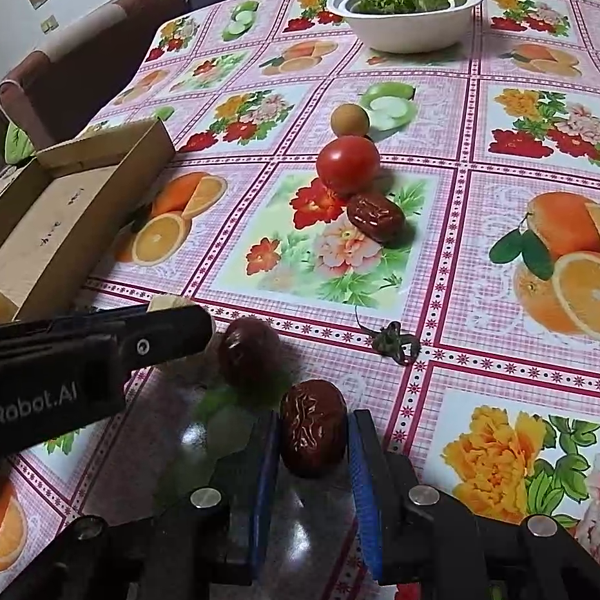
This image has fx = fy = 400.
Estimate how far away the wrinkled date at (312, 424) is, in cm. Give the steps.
True size ≈ 3.1 cm
Opposite edges: (312, 379), (314, 477)
Apparent size = √((314 − 312)² + (477 − 379)²) = 98 px
Distance = focal length × true size ÷ apparent size = 400 × 3.1 ÷ 98 = 12.7 cm
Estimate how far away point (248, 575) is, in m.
0.061
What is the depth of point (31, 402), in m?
0.063
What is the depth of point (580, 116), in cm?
20.1
